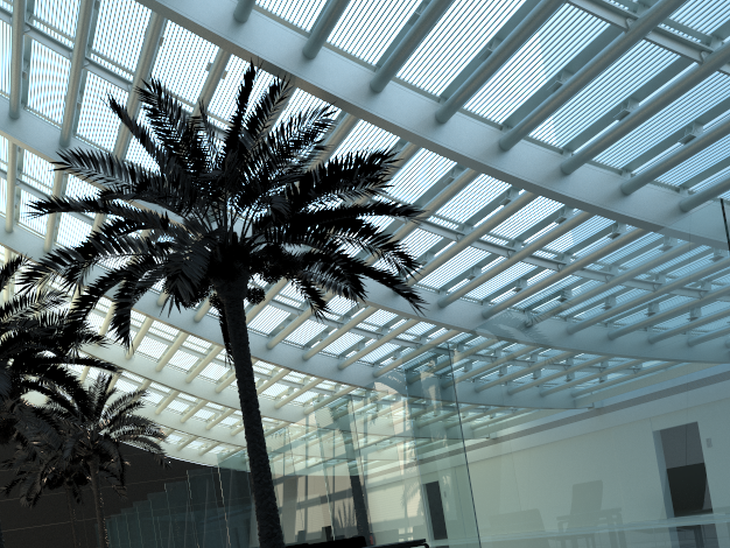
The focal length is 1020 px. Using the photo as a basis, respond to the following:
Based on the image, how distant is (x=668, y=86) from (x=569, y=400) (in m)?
5.67

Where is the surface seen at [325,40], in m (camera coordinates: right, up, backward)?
(-0.50, 2.81, -13.42)

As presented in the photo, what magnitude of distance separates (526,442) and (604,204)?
21.8ft

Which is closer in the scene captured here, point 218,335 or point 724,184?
point 724,184

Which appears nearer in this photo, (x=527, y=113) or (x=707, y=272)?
(x=707, y=272)

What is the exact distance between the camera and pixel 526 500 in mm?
8843

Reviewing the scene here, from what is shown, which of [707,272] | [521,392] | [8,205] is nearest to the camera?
[707,272]

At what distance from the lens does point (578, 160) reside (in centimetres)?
1430

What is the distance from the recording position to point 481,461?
9.59 m

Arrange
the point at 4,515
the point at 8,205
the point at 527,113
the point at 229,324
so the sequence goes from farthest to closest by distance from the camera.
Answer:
the point at 4,515
the point at 8,205
the point at 527,113
the point at 229,324

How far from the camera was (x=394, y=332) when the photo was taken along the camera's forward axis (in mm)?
22407

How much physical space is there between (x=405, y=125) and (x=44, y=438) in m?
20.5

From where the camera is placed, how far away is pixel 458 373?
995 centimetres

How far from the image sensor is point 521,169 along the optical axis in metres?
14.4

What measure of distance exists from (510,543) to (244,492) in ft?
30.2

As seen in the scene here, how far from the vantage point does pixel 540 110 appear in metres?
13.5

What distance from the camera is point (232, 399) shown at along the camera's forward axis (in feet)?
101

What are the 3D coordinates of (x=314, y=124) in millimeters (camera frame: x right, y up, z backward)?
(-625, 1752, -12858)

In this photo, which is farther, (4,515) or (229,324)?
(4,515)

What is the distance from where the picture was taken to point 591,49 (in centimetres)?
1280

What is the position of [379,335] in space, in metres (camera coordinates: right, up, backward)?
(0.33, -1.38, -23.21)

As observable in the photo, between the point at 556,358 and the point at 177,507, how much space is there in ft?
52.7

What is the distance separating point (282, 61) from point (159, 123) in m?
2.01
